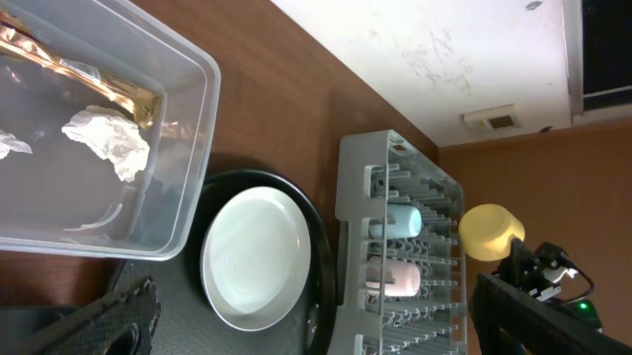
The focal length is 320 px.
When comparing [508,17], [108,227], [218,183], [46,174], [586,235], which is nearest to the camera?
[46,174]

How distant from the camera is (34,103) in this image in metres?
0.265

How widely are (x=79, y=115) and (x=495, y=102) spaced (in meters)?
0.836

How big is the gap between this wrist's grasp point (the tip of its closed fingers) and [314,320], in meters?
0.477

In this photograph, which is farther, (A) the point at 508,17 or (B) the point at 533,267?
(B) the point at 533,267

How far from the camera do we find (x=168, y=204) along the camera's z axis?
0.286 meters

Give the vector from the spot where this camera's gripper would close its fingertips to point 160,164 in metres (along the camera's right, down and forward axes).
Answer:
(-0.157, -0.048, 0.228)

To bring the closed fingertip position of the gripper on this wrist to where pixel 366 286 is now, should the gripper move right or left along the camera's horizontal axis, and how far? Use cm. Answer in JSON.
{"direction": "right", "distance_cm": 8.5}

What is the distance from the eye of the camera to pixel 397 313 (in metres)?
0.555

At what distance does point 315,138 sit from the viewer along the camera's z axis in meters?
0.581

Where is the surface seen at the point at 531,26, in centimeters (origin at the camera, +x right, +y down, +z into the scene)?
(36.8, -26.1, 54.2)

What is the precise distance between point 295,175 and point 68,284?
326mm

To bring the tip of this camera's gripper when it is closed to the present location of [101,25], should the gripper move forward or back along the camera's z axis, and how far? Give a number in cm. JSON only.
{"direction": "forward", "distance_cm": 16.3}

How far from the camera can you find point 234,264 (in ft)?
1.367

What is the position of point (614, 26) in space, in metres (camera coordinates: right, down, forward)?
(0.588, -0.301, 0.628)

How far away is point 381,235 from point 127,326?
1.623ft

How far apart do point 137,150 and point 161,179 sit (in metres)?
0.037

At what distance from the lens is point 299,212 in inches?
19.44

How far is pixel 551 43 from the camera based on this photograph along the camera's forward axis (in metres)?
0.579

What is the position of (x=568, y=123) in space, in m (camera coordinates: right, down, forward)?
(0.693, -0.150, 0.873)

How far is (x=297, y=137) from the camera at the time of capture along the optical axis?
1.785ft

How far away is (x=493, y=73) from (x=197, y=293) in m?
0.696

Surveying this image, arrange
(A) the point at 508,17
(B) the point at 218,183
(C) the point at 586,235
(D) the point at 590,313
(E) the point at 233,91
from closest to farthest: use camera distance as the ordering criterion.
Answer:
(B) the point at 218,183
(E) the point at 233,91
(A) the point at 508,17
(D) the point at 590,313
(C) the point at 586,235

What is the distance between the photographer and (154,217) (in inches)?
11.72

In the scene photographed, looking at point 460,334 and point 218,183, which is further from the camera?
point 460,334

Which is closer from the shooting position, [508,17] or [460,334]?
[508,17]

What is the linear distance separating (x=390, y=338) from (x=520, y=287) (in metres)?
0.254
